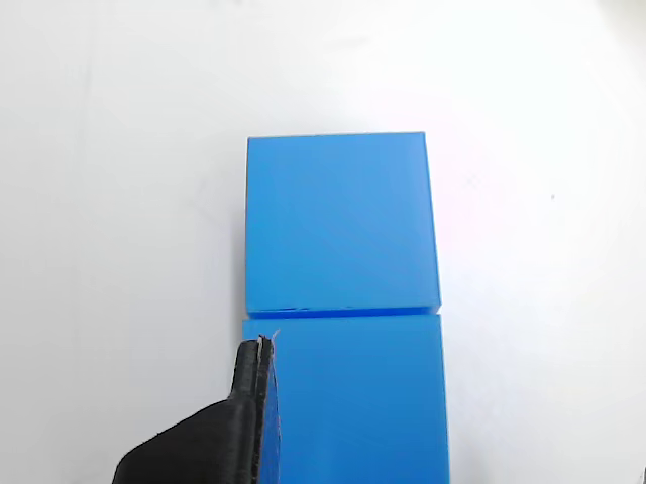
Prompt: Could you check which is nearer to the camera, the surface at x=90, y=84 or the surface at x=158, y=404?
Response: the surface at x=158, y=404

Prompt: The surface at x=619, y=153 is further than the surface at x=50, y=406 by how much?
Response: 3.3 centimetres

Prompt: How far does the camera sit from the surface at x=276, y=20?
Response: 26.5 centimetres

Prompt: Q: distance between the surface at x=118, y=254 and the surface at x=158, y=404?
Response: 5.5 centimetres

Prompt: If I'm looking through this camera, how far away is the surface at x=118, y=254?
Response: 23.4 centimetres

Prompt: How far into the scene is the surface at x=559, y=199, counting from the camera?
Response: 24.1 centimetres

